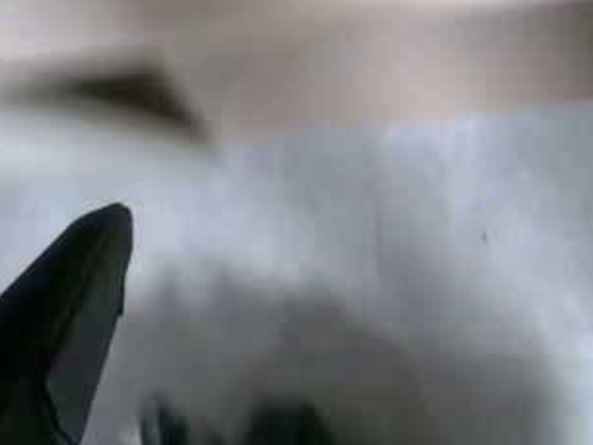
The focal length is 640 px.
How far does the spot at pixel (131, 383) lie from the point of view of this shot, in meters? Close to 0.768 m.
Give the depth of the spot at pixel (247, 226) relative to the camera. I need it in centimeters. 71.2 cm, roughly.
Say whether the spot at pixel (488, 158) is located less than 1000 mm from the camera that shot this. Yes
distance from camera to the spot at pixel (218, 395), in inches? It's 29.0 in away.
